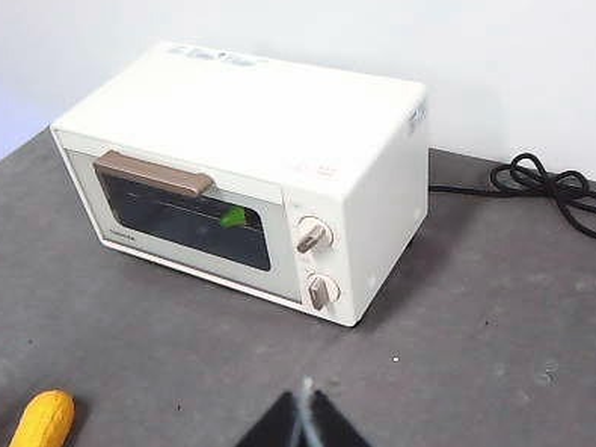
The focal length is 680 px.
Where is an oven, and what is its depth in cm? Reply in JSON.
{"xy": [263, 112], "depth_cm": 70.3}
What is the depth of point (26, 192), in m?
1.00
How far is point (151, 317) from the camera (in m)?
0.79
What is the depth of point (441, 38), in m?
0.84
